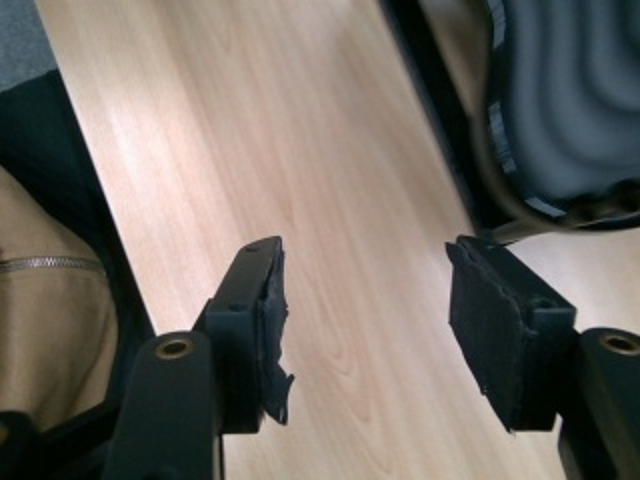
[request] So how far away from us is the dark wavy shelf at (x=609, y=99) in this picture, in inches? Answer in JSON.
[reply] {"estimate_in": 8.4}
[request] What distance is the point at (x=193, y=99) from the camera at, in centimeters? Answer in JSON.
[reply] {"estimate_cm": 33.3}
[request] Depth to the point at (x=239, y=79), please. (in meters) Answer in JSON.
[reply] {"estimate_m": 0.336}
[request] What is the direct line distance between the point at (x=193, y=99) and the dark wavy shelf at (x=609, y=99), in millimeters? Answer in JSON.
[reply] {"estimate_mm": 272}
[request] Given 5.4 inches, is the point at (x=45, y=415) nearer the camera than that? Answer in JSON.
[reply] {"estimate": false}
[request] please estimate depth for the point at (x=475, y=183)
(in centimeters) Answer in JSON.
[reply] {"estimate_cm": 31.5}
